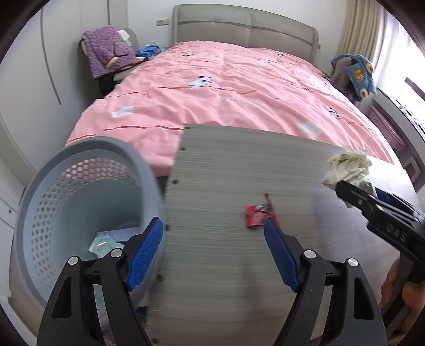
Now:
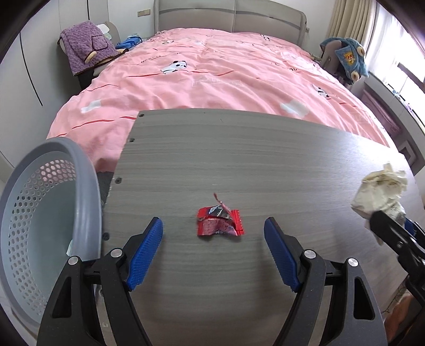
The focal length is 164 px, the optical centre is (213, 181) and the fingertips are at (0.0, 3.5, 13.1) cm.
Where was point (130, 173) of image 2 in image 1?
[184, 177]
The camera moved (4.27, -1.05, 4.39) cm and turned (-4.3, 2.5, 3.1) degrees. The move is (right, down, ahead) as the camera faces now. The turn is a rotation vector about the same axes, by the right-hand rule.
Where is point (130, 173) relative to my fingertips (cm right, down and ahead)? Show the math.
Match in image 1: (184, 177)
Lens distortion: too large to triangulate
Estimated depth: about 15.4 cm
Right of the camera: about -8.6 cm
Down from the camera: about -0.8 cm
From the fingertips = (right, down, depth) - fingertips = (-8.6, -0.8, 15.4) - (0.0, 3.5, 13.1) = (-8.6, -4.3, 2.3) cm
Between the fingers? no
